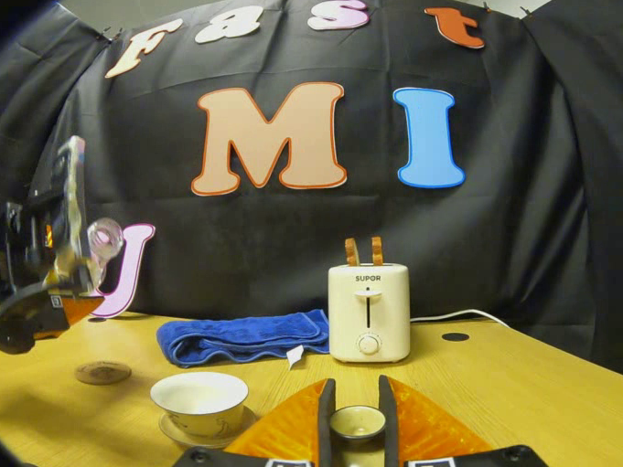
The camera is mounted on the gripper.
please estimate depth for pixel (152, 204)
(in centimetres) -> 84.1 centimetres.
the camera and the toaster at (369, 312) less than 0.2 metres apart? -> No.
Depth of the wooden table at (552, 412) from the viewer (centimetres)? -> 18.7 centimetres.
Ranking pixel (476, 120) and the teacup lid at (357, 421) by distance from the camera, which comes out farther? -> Pixel (476, 120).
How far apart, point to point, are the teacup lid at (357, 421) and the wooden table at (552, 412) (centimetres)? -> 30.7 centimetres.
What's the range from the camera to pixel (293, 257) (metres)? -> 0.797 metres.
